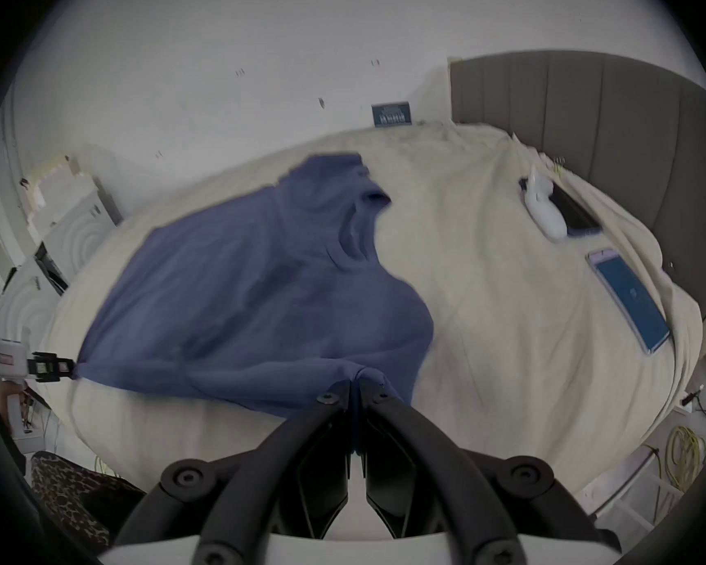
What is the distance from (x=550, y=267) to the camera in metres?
0.192

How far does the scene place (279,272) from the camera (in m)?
0.265

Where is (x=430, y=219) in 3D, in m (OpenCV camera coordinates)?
(0.101, -0.081, 0.283)

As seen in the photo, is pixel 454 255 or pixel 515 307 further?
pixel 454 255

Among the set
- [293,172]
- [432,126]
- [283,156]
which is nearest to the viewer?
[293,172]

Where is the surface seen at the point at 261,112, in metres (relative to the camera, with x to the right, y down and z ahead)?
(-0.433, -0.797, 0.849)

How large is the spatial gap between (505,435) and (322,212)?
1.126 ft

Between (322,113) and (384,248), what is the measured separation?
0.979 m

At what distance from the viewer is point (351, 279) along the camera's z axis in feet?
0.773

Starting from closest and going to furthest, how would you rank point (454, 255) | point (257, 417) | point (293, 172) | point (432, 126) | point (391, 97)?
point (257, 417), point (454, 255), point (293, 172), point (432, 126), point (391, 97)

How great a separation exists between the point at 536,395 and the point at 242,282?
31.2 centimetres

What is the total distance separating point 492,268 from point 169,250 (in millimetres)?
557

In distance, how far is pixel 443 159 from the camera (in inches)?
16.45

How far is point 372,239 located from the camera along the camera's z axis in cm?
27.6

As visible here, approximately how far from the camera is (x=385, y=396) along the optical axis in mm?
86

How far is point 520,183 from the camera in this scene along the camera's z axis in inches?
12.25

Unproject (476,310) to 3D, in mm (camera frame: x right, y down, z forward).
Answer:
(107, 24, 183)

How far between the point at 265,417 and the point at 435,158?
1.707 feet

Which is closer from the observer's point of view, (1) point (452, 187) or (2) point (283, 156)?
(1) point (452, 187)

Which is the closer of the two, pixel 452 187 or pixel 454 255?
pixel 454 255

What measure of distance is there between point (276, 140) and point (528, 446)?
1269mm

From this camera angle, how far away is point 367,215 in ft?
1.009

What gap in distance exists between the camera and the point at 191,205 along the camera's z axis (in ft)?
1.917
